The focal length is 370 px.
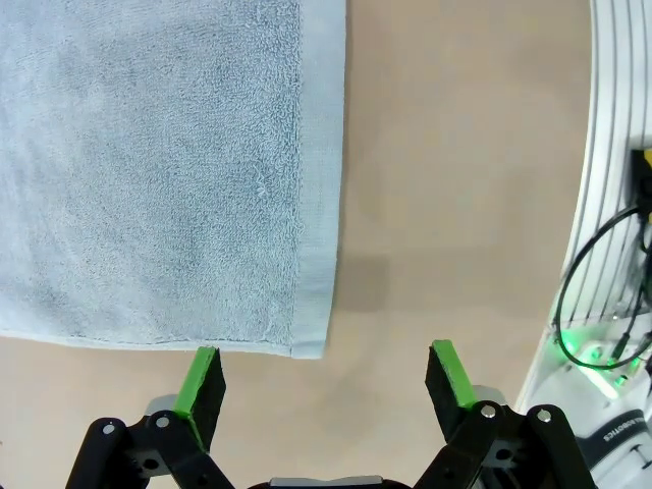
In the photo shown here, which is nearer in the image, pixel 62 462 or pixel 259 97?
pixel 259 97

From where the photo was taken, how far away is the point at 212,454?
23.1 centimetres

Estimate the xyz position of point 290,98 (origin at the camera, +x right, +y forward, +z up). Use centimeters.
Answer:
(-1.4, 14.5, 6.4)

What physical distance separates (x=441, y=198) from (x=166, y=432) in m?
0.147

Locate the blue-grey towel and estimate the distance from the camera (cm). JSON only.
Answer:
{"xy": [154, 173], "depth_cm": 15.3}

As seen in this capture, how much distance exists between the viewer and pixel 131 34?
0.416 feet

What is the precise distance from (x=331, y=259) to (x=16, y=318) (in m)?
0.209

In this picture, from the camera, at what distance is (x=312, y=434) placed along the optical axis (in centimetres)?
22.5

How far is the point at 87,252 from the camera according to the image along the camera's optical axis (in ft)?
0.542

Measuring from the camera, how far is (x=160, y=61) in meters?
0.134

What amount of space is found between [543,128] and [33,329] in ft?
1.047

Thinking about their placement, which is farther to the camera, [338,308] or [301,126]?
[338,308]

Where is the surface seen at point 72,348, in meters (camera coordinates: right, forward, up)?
(-0.159, 0.189, -0.061)

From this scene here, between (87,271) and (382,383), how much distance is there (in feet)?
0.591

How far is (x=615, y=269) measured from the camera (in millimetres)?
359

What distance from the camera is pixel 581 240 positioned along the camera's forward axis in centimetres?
34.1

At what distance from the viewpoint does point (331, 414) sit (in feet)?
0.714

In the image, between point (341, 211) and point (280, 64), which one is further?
point (341, 211)
